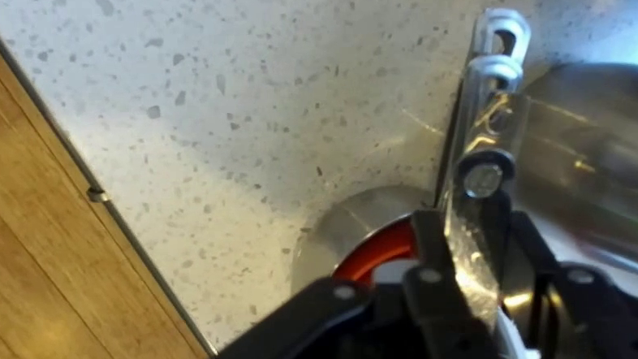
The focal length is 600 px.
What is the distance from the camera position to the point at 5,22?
0.20m

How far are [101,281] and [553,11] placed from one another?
46.40 inches

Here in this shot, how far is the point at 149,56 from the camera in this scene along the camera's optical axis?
0.21 meters

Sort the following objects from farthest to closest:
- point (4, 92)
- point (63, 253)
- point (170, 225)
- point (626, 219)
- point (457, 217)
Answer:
point (63, 253) > point (4, 92) > point (170, 225) > point (626, 219) > point (457, 217)

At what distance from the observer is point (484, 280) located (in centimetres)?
15.9

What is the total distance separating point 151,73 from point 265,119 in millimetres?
43

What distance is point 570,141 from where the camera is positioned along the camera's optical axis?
0.20m

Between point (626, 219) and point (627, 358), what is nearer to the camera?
point (627, 358)

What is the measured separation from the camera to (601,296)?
0.12 metres

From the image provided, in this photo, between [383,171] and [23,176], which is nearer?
[383,171]

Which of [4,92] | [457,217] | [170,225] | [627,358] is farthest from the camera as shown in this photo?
[4,92]

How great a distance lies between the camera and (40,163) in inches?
45.17

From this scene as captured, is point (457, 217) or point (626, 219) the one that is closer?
point (457, 217)

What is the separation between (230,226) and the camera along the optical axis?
0.24 meters

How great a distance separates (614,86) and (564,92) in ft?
0.06

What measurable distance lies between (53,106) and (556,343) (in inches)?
6.86

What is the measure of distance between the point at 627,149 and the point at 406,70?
0.09 meters

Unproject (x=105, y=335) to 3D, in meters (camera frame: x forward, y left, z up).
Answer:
(1.290, 0.450, -0.329)

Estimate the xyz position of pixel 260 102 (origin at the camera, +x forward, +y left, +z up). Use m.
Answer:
(0.224, 0.021, 0.029)

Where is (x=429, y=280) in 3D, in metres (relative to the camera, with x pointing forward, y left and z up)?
(0.124, -0.023, -0.021)

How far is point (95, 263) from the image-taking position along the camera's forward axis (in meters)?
1.24

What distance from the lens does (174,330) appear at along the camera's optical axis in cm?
133.1

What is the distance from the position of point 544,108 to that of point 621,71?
30mm
